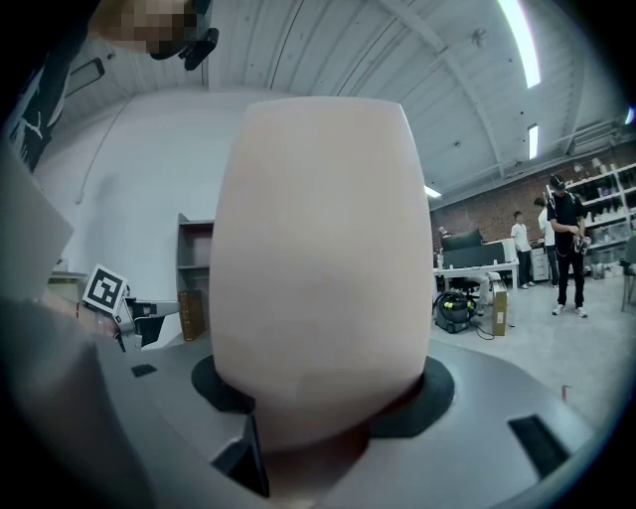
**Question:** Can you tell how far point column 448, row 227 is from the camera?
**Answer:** Roughly 368.3 cm from the viewpoint.

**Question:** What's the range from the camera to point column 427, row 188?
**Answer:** Maybe 284.7 cm.

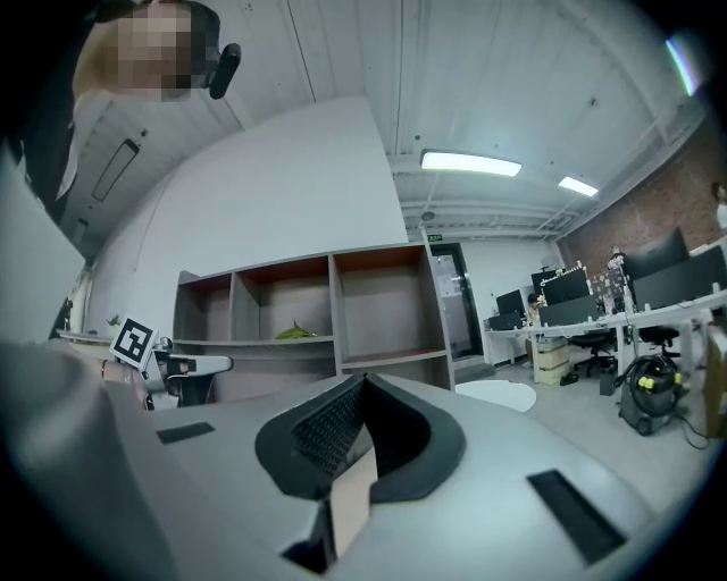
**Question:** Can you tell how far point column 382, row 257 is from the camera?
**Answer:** Roughly 47.5 cm from the viewpoint.

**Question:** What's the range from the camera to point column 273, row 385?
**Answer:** Maybe 48.2 cm.

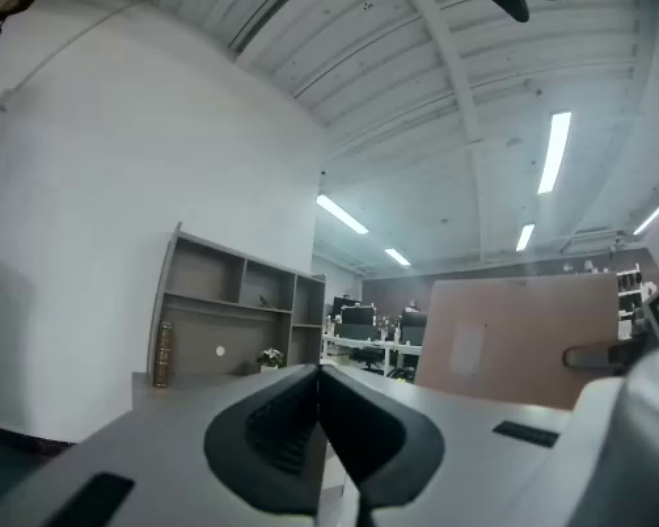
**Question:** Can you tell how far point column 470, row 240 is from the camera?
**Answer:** Roughly 388.6 cm from the viewpoint.

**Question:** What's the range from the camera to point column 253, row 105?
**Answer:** Maybe 109.2 cm.

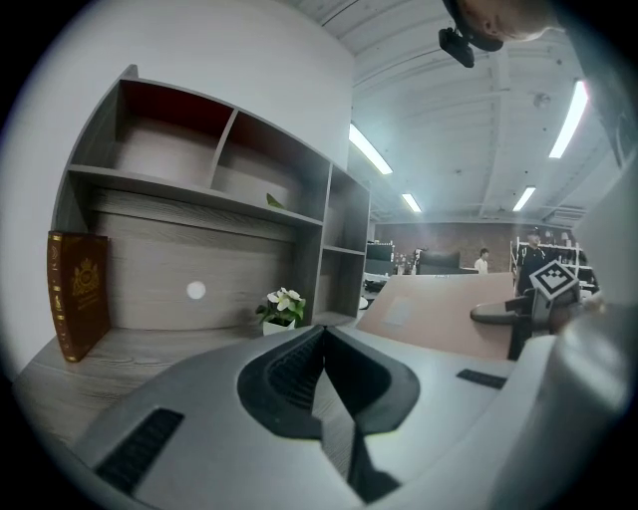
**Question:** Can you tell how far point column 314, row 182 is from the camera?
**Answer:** Roughly 48.1 cm from the viewpoint.

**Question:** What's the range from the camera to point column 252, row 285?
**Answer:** Maybe 43.3 cm.

